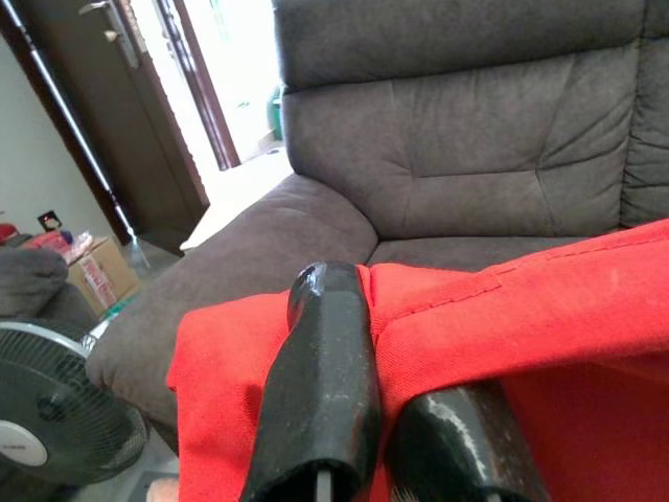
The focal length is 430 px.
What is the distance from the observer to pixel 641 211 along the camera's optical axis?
723mm

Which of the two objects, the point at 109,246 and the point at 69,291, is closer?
the point at 69,291

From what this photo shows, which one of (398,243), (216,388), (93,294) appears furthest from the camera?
(93,294)

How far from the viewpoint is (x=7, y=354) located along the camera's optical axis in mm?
645

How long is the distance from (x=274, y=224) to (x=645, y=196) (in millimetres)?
640

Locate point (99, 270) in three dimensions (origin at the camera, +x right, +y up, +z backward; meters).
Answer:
(-0.696, -0.068, -1.234)

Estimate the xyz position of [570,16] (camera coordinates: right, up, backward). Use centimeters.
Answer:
(36.9, 36.8, -67.7)

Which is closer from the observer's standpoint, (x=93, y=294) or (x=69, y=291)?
(x=69, y=291)

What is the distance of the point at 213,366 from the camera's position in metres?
0.099

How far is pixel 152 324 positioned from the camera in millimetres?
571

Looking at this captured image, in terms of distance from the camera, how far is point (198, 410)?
0.319ft

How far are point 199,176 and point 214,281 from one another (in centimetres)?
98.0

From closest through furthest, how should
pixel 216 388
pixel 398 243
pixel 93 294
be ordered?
1. pixel 216 388
2. pixel 398 243
3. pixel 93 294

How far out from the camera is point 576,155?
735 millimetres

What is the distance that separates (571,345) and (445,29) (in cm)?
80.2

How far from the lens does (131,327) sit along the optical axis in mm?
575

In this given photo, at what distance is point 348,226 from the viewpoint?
2.775 ft

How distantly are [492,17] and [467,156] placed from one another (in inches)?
9.06

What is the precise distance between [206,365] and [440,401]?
6.4 cm

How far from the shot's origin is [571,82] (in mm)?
719

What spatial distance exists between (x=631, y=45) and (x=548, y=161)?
0.212m

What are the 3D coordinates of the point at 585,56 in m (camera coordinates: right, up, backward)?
(0.414, 0.318, -0.710)

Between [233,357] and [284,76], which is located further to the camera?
[284,76]
